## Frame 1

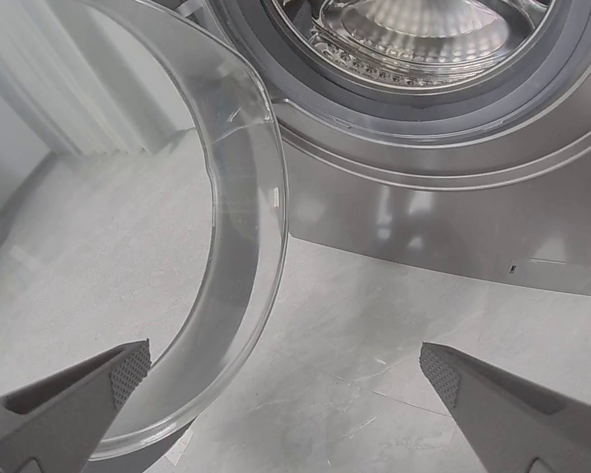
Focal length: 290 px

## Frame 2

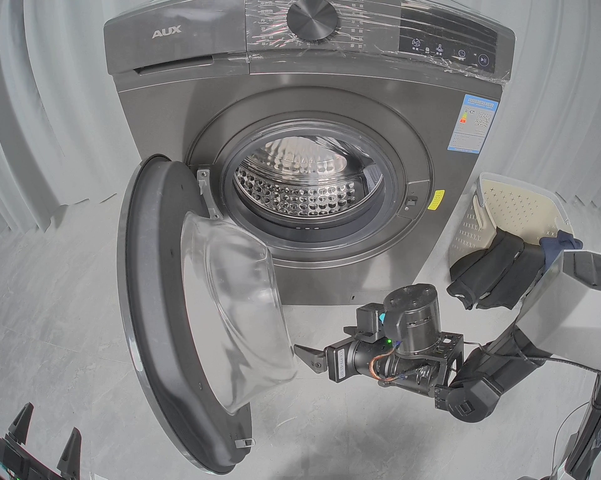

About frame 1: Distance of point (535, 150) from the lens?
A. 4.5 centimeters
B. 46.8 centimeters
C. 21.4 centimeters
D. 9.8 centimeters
C
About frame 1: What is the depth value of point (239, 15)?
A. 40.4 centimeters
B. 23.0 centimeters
B
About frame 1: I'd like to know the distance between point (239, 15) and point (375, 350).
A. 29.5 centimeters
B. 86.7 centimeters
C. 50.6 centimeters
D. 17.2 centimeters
C
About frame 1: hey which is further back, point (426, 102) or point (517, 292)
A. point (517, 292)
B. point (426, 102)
A
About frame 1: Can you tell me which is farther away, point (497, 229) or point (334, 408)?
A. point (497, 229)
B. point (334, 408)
B
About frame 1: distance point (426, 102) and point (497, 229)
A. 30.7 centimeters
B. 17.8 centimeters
B
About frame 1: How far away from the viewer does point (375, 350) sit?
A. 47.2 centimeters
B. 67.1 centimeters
A
